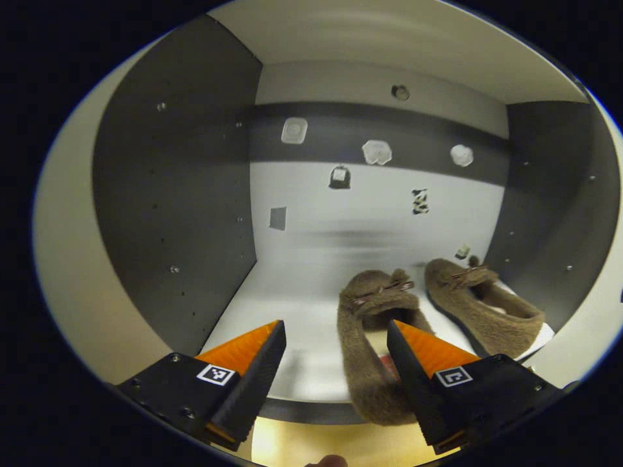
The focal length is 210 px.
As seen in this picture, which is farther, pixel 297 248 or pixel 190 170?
pixel 297 248

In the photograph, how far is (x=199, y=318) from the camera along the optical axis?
0.629 feet

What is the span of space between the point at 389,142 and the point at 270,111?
0.659 feet

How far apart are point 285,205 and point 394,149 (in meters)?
0.208

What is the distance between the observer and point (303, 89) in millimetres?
260

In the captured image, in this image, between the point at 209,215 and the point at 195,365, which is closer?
the point at 195,365

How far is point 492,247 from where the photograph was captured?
1.039 feet

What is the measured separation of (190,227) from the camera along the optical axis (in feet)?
0.614

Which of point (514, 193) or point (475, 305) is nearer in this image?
point (475, 305)

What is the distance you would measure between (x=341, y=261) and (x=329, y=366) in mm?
232

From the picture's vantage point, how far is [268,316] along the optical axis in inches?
9.76

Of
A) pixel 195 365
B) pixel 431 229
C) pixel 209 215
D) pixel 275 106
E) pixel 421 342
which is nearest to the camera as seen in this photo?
pixel 195 365

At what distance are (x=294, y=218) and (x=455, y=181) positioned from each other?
0.975ft

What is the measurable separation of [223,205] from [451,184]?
36.8 cm

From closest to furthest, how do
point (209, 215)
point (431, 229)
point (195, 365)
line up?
point (195, 365)
point (209, 215)
point (431, 229)

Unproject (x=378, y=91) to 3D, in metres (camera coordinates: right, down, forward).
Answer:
(0.097, -0.263, 0.248)

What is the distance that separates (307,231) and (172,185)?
24.6 cm

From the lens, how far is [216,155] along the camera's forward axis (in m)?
0.216

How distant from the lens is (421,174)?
0.976 ft

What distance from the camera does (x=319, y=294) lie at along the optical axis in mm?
300

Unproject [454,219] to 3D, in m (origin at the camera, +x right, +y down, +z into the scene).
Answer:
(0.265, -0.031, 0.321)

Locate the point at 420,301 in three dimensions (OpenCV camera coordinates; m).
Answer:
(0.162, 0.117, 0.266)

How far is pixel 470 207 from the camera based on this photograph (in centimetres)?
30.7
